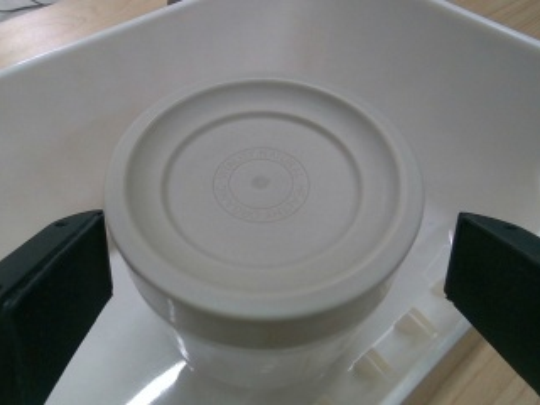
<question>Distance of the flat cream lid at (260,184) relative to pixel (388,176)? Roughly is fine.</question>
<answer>roughly 3 centimeters</answer>
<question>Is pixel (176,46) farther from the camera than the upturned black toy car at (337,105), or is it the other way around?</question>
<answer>not visible</answer>
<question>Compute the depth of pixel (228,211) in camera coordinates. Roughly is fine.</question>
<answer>roughly 9 centimeters</answer>
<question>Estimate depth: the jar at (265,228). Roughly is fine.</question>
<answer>roughly 9 centimeters</answer>
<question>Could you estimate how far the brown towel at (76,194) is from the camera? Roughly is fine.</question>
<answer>not in this picture</answer>
